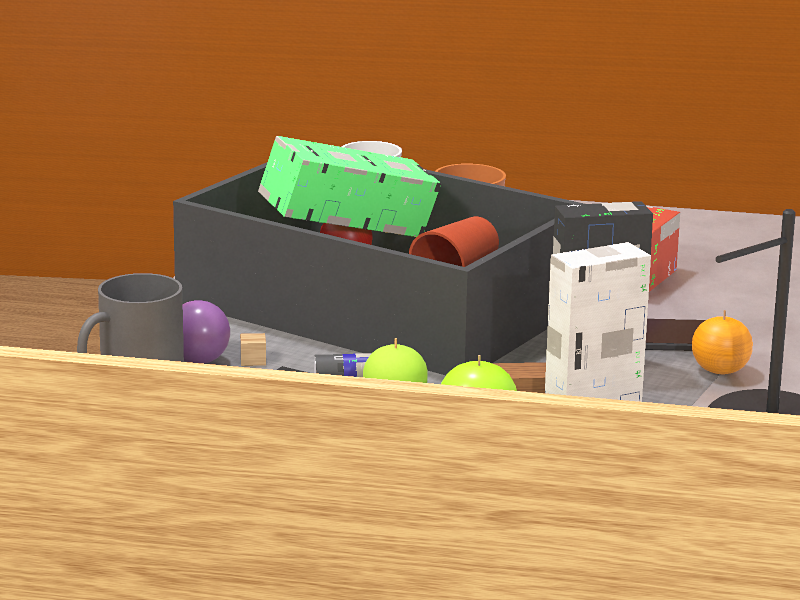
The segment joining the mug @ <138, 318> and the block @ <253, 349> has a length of 0.16 meters.
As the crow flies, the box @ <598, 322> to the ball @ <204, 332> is 0.41 meters.
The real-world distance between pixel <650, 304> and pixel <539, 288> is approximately 0.18 meters.
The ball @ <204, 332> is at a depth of 2.26 meters.
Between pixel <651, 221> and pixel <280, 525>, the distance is 0.62 meters.
